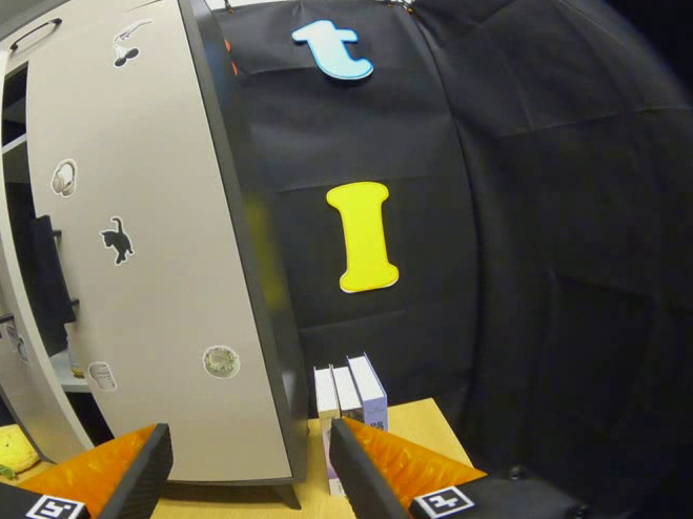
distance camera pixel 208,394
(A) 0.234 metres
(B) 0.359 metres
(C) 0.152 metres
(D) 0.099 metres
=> B
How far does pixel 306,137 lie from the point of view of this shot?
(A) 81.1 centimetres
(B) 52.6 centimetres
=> A
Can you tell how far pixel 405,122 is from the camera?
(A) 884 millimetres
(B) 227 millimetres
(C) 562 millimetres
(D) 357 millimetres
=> A
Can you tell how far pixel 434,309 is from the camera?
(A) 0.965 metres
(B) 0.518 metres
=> A
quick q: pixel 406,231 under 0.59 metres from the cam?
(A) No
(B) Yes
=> A
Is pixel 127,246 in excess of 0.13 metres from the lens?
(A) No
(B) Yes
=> B
